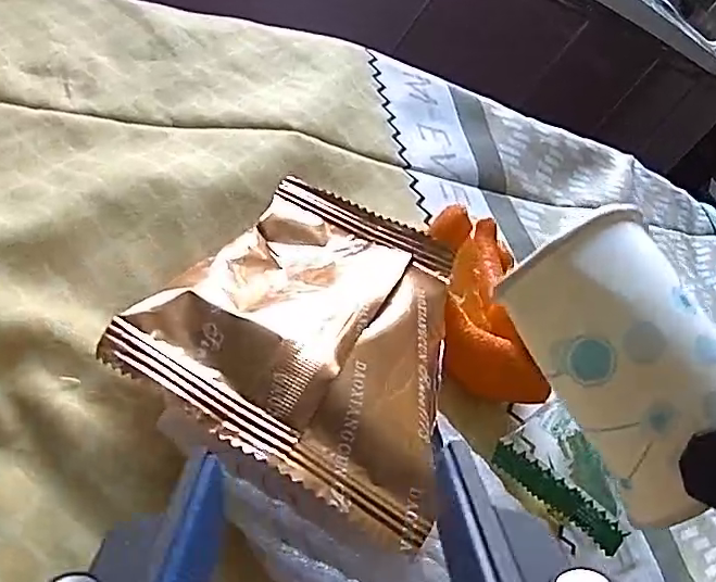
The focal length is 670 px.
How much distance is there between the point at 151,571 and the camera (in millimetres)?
83

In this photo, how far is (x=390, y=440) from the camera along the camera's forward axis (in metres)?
0.15

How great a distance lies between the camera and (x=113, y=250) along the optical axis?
0.574 ft

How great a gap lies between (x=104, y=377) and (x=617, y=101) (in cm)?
122.8

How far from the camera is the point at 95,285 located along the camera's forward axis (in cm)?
16.6

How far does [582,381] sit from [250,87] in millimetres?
179

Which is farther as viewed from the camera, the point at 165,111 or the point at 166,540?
the point at 165,111

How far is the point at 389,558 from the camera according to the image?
0.14 metres

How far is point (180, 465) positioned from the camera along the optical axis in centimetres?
14.9

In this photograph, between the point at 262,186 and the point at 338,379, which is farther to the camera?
the point at 262,186

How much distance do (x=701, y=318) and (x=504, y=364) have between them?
0.249 feet

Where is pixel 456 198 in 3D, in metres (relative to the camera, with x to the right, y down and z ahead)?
(0.046, -0.043, 0.306)

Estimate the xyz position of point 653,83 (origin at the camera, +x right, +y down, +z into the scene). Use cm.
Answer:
(59.3, -41.4, 120.2)

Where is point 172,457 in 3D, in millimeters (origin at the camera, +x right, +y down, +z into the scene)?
(-43, 39, 150)

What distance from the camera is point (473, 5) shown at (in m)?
0.71

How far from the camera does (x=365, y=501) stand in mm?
139

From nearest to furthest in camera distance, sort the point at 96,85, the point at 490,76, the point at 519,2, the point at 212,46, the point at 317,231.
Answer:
the point at 317,231
the point at 96,85
the point at 212,46
the point at 519,2
the point at 490,76

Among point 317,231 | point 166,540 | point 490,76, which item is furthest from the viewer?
point 490,76

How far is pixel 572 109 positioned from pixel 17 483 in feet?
3.63

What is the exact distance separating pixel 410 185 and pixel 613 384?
0.524 ft

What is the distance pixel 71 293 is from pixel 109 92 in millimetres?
94

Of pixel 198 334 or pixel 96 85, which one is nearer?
pixel 198 334

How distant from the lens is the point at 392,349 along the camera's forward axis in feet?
0.55
